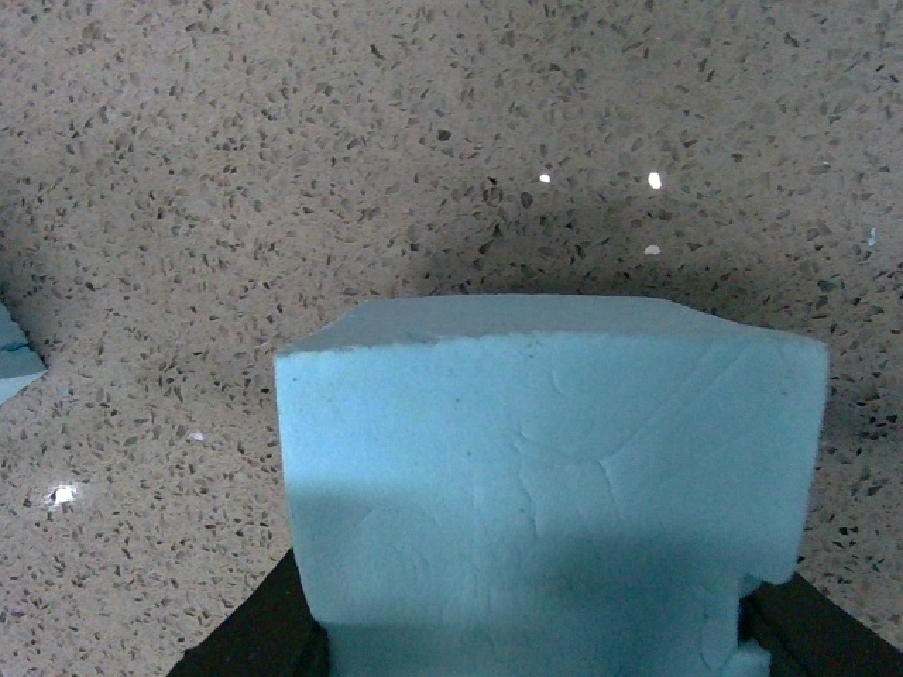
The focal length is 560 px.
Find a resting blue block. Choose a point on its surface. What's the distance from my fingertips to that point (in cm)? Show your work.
Where the fingertips would meet: pixel (496, 471), depth ≈ 10.0 cm
Resting blue block: pixel (541, 485), depth ≈ 5.9 cm
Ahead = object depth − fingertip depth = 5.9 − 10.0 = -4.1 cm
Right of the fingertips ≈ 0.2 cm
Down from the fingertips ≈ -0.8 cm
Straight-line distance = √(ahead² + right² + down²) = √((-4.1)² + 0.2² + (-0.8)²) = 4.2 cm
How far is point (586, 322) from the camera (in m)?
0.07
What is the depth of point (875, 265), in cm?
11.3
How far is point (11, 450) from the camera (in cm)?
14.8
